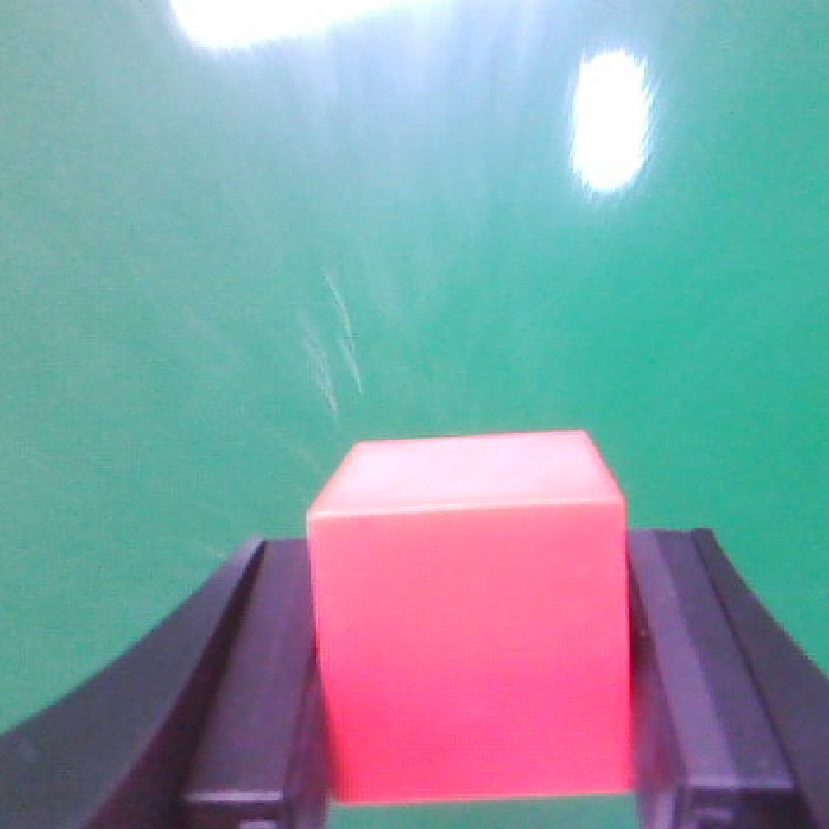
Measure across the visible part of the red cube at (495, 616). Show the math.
Physical span ≈ 3.5 cm
Endpoints: (317, 624), (628, 611)
Span in the image = sqrt((628 - 317)^2 + (624 - 611)^2) = 311 px
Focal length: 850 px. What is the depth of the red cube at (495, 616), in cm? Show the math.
Depth = focal length * physical span / span in the image = 850 * 3.5 / 311 = 9.6 cm
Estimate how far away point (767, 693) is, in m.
0.082
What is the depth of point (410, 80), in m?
0.314
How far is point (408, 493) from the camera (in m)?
0.099
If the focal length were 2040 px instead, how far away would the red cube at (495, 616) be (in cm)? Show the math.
Depth = focal length * physical span / span in the image = 2040 * 3.5 / 311 = 23.0 cm
